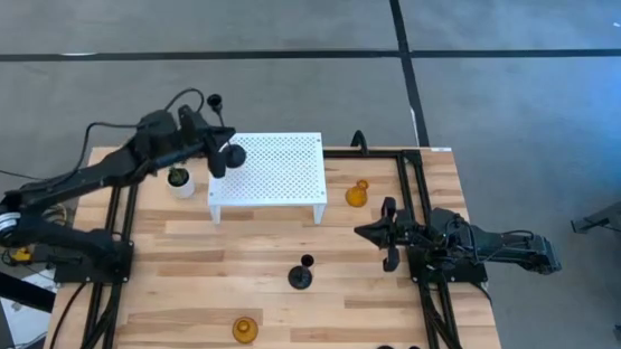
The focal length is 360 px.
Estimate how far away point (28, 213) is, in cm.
67.0
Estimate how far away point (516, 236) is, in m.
0.85
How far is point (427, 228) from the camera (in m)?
0.82
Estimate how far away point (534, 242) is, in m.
0.85
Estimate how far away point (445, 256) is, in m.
0.90
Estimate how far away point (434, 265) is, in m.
0.94
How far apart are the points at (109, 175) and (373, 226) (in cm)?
61.9
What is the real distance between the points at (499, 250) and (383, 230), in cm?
28.0
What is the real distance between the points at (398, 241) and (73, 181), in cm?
73.5
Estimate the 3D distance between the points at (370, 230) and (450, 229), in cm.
17.8
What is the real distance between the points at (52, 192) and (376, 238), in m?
0.73
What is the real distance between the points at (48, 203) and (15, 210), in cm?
5.5
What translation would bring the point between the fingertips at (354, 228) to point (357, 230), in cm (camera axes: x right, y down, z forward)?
0.7, 0.5, -0.7
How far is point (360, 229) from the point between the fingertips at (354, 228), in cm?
1.8
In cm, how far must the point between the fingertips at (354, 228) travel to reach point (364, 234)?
2.8
